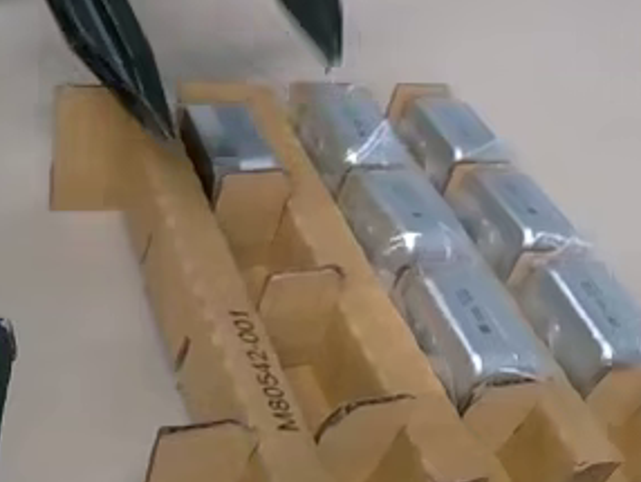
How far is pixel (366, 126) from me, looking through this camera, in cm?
32.0 centimetres

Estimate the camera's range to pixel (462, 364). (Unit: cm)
25.1 centimetres

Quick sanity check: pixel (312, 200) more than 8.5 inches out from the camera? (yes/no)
Yes

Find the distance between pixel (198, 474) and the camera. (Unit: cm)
22.1 centimetres

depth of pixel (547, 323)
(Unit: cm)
28.4 centimetres

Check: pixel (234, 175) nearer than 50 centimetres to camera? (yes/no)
Yes

